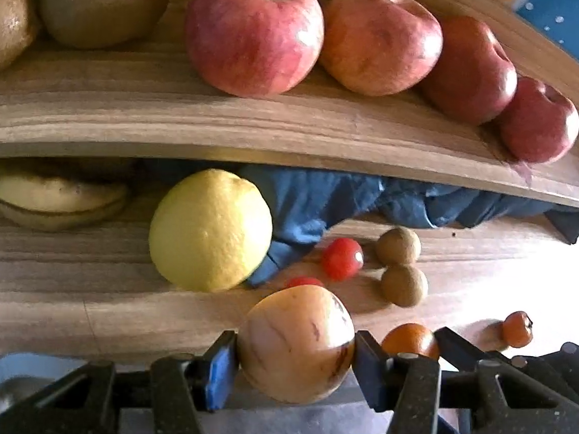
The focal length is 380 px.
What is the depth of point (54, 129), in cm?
12.9
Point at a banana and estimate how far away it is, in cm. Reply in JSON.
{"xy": [47, 198], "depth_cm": 15.5}
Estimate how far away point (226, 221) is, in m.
0.156
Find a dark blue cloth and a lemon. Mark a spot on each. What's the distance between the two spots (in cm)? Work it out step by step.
Dark blue cloth: pixel (342, 200), depth ≈ 20.6 cm
Lemon: pixel (210, 237), depth ≈ 15.5 cm
Offset across the image ≈ 6.5 cm
Depth offset = 20.6 - 15.5 = 5.1 cm
Distance = √(offset across the image² + depth offset²) = √(6.5² + 5.1²) = 8.3 cm
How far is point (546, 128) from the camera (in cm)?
19.8
